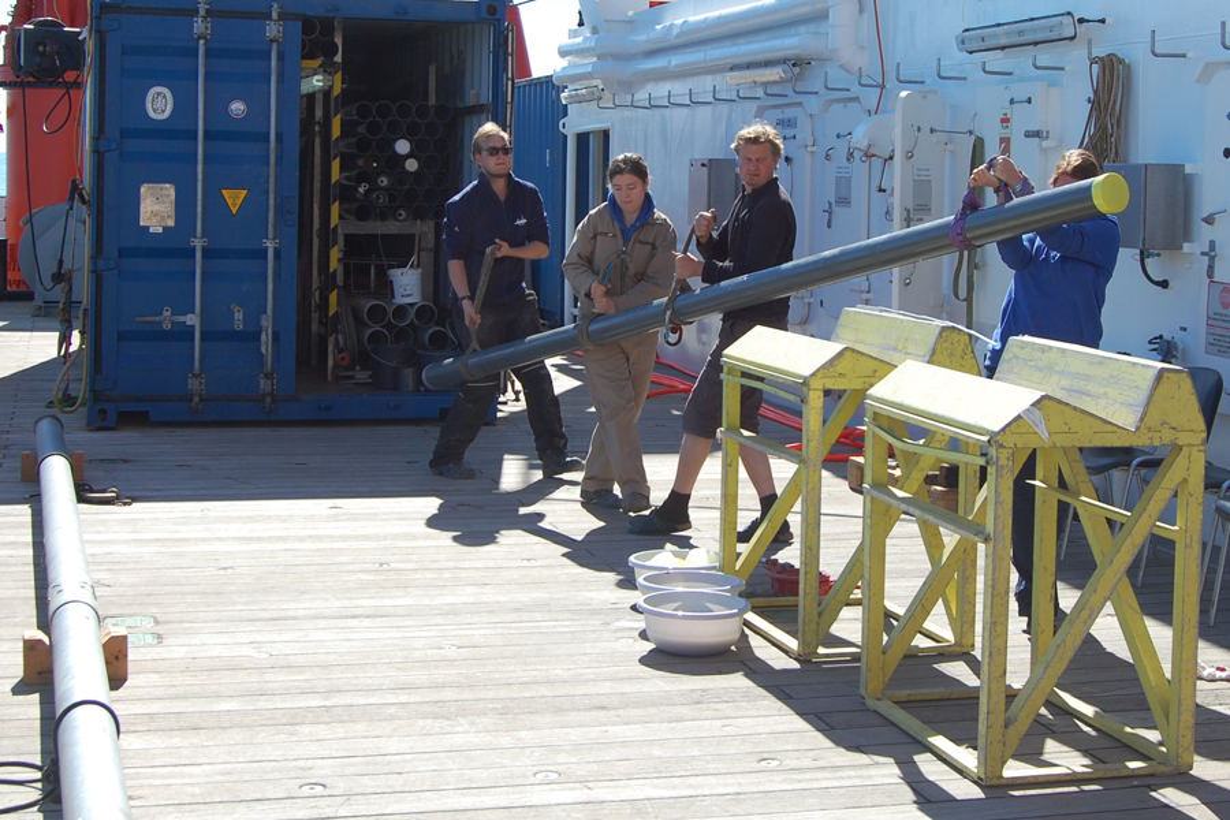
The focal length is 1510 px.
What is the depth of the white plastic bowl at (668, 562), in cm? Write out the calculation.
Opposite edges: (630, 567), (718, 555)
True size ≈ 35.3 cm
Size in the image = √((718 − 630)² + (567 − 555)²) = 89 px
Depth = focal length × true size / size in the image = 1510 × 35.3 / 89 = 598.9 cm
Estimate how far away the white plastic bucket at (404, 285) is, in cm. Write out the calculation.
Opposite edges: (405, 267), (405, 304)
True size ≈ 27.5 cm
Size in the image = 304 − 267 = 37 px
Depth = focal length × true size / size in the image = 1510 × 27.5 / 37 = 1122.3 cm
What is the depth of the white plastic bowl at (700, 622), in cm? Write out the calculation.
Opposite edges: (636, 606), (750, 606)
True size ≈ 39.7 cm
Size in the image = 750 − 636 = 114 px
Depth = focal length × true size / size in the image = 1510 × 39.7 / 114 = 525.9 cm
